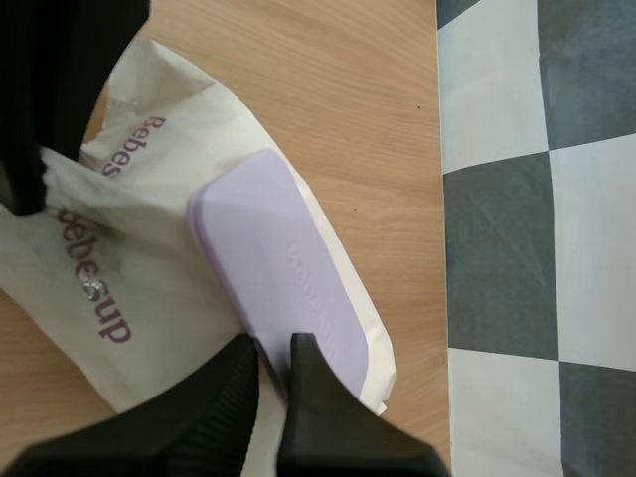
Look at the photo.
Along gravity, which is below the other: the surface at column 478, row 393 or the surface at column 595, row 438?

the surface at column 478, row 393

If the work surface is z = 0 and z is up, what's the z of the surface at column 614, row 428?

11.7 cm

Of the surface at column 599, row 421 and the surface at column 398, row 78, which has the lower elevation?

the surface at column 398, row 78

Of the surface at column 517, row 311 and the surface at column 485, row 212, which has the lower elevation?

the surface at column 485, row 212

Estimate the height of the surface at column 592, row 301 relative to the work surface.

10.8 cm

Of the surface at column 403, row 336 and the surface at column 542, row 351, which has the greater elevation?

the surface at column 542, row 351

